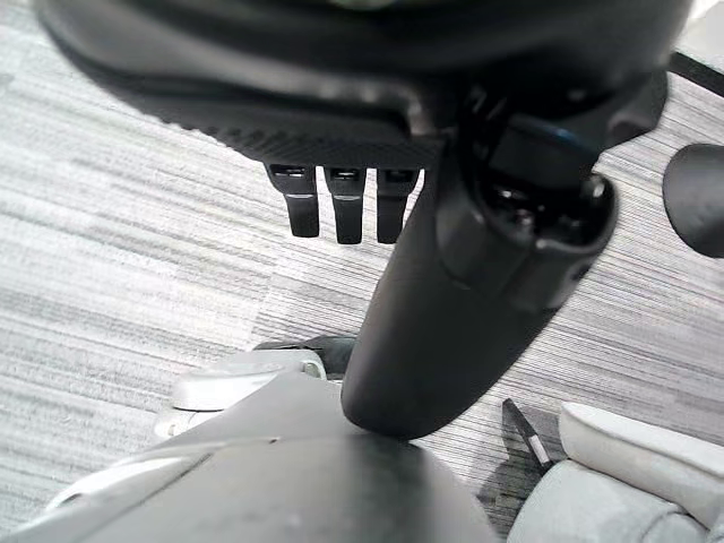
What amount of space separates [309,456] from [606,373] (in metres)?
0.736

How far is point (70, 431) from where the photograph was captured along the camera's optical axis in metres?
0.514

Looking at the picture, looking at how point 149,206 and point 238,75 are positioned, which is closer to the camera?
point 238,75

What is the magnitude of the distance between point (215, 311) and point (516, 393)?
53.9 centimetres

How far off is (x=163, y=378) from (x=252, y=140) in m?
0.595

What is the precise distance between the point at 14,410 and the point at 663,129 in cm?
126.6

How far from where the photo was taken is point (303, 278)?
1.869 feet

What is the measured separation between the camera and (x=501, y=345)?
6.8cm

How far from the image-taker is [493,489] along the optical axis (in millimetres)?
610

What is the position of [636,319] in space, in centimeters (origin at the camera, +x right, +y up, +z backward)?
(50.8, -6.9, -67.7)

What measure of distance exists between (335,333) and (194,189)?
327 millimetres

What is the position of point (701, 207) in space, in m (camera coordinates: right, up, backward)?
(0.679, 0.162, -0.716)

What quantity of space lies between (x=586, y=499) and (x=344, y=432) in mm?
449

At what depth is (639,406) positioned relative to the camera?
66.8 centimetres

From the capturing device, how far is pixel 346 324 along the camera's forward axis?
0.575 m

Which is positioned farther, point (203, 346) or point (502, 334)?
point (203, 346)

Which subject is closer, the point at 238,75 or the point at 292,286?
the point at 238,75

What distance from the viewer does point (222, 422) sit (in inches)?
4.99

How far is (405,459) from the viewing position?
3.73 inches

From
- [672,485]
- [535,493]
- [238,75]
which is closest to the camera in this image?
[238,75]

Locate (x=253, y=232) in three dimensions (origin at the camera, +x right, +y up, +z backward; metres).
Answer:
(-0.205, 0.086, -0.565)

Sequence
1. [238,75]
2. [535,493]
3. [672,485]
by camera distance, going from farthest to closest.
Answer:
[535,493] > [672,485] > [238,75]

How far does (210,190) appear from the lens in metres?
0.560
